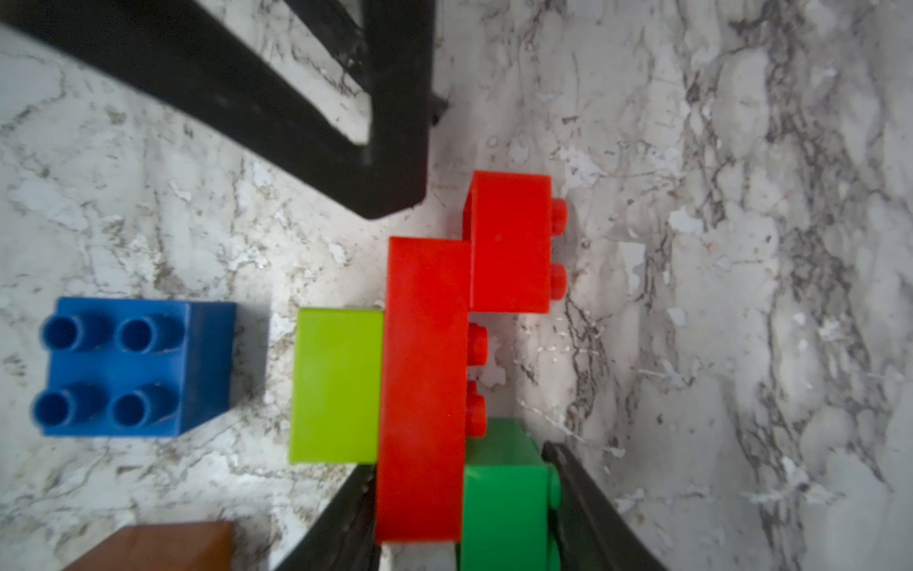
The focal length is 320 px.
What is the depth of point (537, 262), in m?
0.075
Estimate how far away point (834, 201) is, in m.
0.119
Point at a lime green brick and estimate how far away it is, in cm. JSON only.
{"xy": [337, 336], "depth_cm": 7.1}
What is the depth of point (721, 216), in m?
0.114
